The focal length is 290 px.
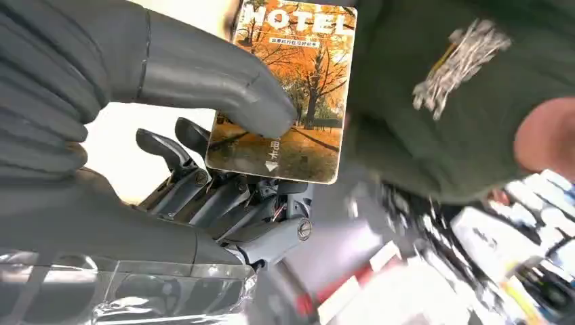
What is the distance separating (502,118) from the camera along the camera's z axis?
47.1cm

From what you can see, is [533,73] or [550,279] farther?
[550,279]

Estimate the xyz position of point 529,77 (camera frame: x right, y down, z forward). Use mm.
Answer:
(371, -135, 446)

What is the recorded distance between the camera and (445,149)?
53.2 cm

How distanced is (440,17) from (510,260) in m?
1.701

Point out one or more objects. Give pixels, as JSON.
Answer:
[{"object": "card", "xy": [292, 93]}]

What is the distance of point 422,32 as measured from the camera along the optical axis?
1.720ft

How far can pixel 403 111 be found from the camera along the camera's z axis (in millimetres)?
566

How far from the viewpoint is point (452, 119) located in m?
0.516

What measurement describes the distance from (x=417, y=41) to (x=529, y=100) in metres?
0.203

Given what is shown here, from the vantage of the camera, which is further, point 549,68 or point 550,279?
point 550,279

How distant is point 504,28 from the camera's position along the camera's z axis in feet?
1.505

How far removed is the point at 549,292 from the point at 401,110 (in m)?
1.729

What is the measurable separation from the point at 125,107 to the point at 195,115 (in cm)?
10.3

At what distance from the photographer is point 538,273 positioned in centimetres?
157.4

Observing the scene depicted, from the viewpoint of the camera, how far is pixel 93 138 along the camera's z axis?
0.402 meters

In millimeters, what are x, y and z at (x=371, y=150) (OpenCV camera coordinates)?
(178, -31, 627)

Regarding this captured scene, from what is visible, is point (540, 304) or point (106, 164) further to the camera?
point (540, 304)
